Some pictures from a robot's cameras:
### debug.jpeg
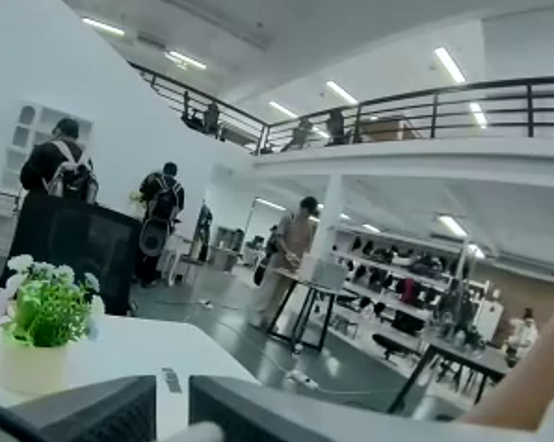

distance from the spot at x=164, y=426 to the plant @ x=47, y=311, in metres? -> The distance is about 0.24 m.
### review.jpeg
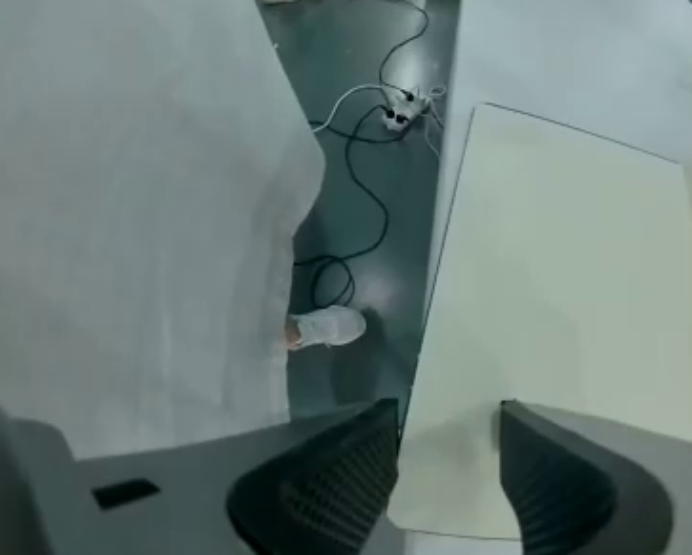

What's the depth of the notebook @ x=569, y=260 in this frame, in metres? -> About 0.10 m from the camera.
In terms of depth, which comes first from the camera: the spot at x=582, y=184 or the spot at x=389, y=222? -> The spot at x=582, y=184, it seems.
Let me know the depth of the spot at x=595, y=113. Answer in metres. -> Estimated at 0.12 m.
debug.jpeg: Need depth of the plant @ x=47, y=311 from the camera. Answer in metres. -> It's 0.27 m away.
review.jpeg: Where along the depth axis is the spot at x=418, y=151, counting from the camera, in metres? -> Somewhere near 1.00 m.
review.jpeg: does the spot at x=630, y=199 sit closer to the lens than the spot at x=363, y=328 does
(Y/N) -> Y
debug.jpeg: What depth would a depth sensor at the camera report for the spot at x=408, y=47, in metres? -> Roughly 5.25 m.
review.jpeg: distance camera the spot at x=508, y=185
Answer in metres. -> Roughly 0.12 m from the viewpoint.
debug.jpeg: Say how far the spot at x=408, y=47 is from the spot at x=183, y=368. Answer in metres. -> roughly 6.66 m
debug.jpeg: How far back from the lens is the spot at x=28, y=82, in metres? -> 2.33 m or so.
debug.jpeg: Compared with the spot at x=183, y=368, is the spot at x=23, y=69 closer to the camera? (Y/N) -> N
